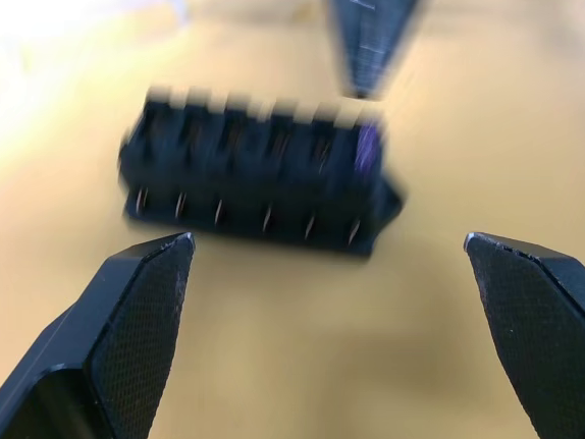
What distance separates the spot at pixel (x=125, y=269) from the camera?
7.2 cm.
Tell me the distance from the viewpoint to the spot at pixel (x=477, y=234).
10.0 cm.
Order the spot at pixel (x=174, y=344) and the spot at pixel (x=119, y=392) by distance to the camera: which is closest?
The spot at pixel (x=119, y=392).
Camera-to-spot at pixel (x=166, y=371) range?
8.3 cm.
